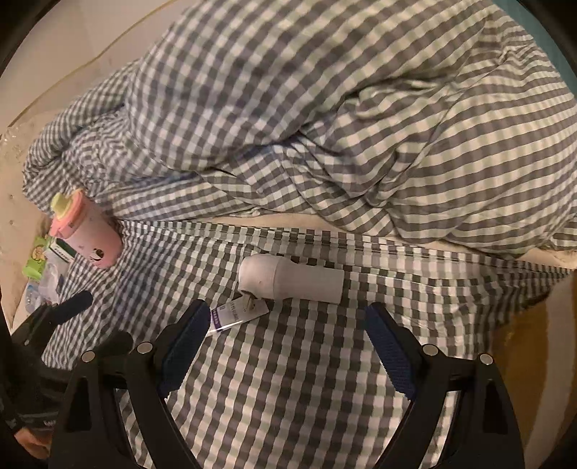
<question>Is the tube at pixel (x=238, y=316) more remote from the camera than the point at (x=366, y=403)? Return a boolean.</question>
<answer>true</answer>
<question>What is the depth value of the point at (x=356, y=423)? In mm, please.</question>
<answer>136 mm</answer>
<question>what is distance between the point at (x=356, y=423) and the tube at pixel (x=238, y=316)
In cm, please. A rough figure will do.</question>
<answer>15 cm</answer>
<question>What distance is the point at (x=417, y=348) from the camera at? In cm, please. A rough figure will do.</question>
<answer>7 cm</answer>
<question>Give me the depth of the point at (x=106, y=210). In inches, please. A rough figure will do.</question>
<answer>13 in</answer>
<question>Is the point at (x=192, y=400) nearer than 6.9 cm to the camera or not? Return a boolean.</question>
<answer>false</answer>
